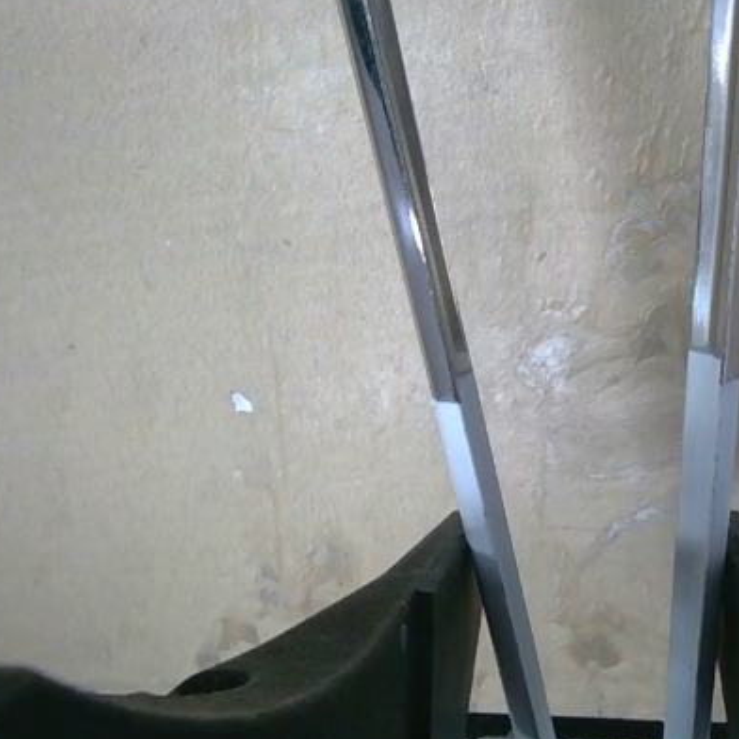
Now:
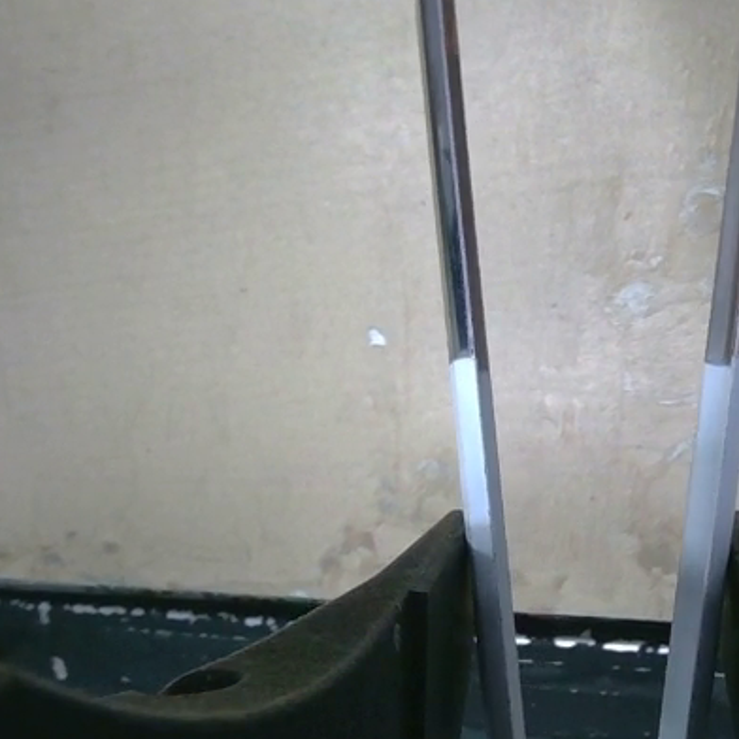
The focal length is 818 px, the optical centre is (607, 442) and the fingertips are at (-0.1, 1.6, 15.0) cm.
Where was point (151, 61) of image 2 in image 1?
out of view
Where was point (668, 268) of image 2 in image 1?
[593, 320]
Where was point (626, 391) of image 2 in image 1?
[549, 463]
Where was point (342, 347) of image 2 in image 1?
[200, 414]
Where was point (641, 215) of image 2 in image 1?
[559, 256]
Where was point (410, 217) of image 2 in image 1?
[270, 259]
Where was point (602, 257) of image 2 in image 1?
[512, 306]
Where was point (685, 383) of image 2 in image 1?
[619, 454]
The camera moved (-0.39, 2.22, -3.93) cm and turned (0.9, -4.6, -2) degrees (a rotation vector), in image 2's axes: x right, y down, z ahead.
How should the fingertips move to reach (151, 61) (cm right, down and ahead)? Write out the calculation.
In image 1: out of view, so can't triangulate
Depth by eye ~ 22.9 cm
Right of the camera ~ -13.0 cm
Down from the camera ~ -10.9 cm
Offset = (right, down, depth) - fingertips = (-13.0, -10.9, 22.9) - (-0.1, 1.6, 15.0) = (-12.9, -12.5, 7.9) cm
Would closing now pinch that exact spot? no
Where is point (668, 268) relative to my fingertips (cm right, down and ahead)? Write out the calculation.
In image 1: (593, 320)
Lens distortion: small
Without the rotation = (593, 320) rotated by (-0.9, 4.6, 2) degrees = (663, 334)
Parallax in y = 334 - 268 = 66 px
Pixels from centre = 334 - 442 = -108 px
Depth = (focal length * move down - pixels from centre * move ahead) / parallax = (818 * 2.22 - (-108) * (-3.93)) / 66 = (1815.96 - 424.44) / 66 = 1391.52 / 66 = 21.1 cm
Right of the camera = (x - centre x) * depth / focal length = (668 - 607) * 21.1 / 818 = 1.6 cm
Down from the camera = (y - centre y) * depth / focal length = (268 - 442) * 21.1 / 818 = -4.5 cm
Offset = (right, down, depth) - fingertips = (1.6, -4.5, 21.1) - (-0.1, 1.6, 15.0) = (1.7, -6.1, 6.1) cm
Would closing now pinch that exact spot? no
